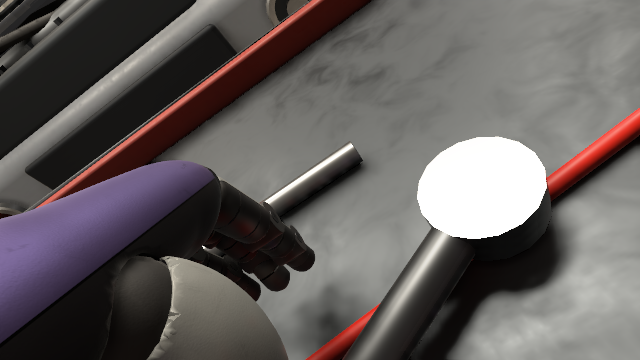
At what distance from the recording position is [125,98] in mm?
2086

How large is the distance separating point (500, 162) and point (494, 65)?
0.20 meters

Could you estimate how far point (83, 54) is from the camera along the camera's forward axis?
6.648 feet

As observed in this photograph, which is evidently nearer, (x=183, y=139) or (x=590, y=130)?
(x=590, y=130)

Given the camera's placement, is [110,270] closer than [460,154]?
Yes

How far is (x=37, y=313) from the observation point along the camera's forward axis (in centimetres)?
8.6

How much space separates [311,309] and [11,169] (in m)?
2.61

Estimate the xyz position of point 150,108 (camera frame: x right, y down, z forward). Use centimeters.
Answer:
(-93.6, -39.5, 214.9)

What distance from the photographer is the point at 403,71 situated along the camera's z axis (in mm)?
522

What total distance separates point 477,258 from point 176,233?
225 mm

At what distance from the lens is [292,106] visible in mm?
629

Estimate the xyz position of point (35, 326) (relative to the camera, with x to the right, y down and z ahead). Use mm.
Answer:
(-62, 32, 84)

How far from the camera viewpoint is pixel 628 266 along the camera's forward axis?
251 mm

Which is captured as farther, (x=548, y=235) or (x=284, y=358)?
(x=548, y=235)

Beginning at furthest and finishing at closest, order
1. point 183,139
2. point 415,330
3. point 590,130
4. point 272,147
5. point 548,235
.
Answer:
point 183,139 → point 272,147 → point 590,130 → point 548,235 → point 415,330

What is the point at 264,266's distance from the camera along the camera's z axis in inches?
13.16

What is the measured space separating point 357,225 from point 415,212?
62 mm

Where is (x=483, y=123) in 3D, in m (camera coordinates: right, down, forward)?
(0.164, -0.057, 0.391)

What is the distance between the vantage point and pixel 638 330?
0.751ft

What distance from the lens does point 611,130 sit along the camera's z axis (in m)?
0.30

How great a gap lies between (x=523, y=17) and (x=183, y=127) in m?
0.61

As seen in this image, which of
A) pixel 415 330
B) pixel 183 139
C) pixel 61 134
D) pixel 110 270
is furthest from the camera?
pixel 61 134

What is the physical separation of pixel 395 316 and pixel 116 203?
196mm
